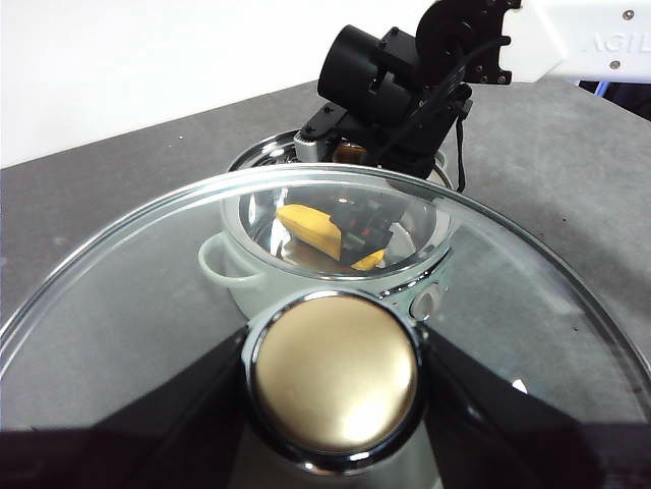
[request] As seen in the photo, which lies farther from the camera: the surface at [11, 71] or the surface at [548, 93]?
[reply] the surface at [548, 93]
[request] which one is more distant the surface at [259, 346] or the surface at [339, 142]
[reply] the surface at [339, 142]
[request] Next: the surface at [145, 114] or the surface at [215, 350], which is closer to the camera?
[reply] the surface at [215, 350]
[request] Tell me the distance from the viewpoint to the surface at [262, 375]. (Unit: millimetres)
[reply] approx. 100 millimeters
